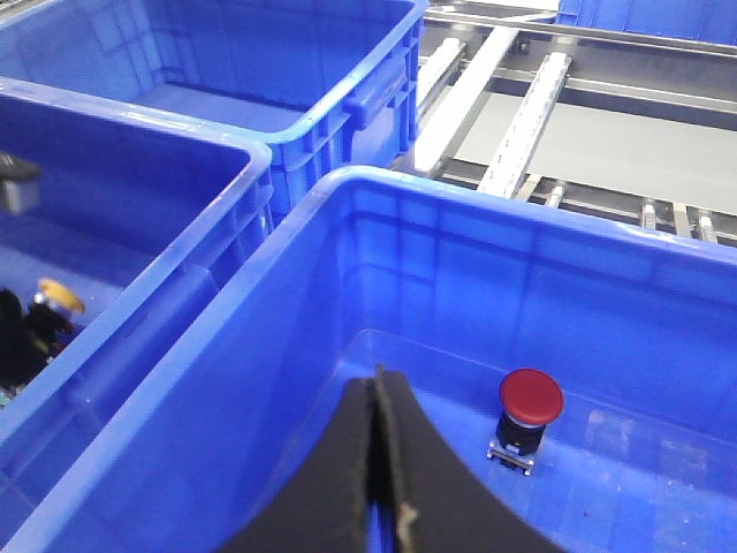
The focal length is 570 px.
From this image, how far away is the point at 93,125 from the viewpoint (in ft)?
1.52

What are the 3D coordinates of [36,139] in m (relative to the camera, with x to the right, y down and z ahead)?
(-0.294, -0.110, 0.512)

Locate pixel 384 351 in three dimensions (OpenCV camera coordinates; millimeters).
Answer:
(16, 74, 474)

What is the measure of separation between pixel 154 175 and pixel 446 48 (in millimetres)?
639

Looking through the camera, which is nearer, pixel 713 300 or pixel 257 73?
pixel 713 300

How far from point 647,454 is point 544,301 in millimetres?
134

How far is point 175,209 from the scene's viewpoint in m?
0.49

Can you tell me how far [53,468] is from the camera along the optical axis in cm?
28.9

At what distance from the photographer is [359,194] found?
39.5 cm

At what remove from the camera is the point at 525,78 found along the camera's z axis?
0.95 metres

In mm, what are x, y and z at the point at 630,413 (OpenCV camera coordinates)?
(196, 110, 422)

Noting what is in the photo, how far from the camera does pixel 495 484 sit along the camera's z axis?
39.2 cm

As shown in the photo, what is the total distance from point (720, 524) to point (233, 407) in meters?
0.32

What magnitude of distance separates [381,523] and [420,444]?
0.02m

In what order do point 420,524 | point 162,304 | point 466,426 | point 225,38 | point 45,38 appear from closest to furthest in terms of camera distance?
point 420,524 → point 162,304 → point 466,426 → point 45,38 → point 225,38

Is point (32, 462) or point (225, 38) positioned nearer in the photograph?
point (32, 462)

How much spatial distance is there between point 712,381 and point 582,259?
0.12 m

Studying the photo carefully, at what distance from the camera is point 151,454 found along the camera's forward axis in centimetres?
26.6

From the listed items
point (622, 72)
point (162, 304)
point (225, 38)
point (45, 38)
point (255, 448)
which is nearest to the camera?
point (162, 304)

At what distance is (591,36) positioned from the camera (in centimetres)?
91.8

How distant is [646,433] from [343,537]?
0.41 meters

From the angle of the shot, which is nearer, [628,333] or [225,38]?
[628,333]

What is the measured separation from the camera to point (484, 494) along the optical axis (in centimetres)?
7.3
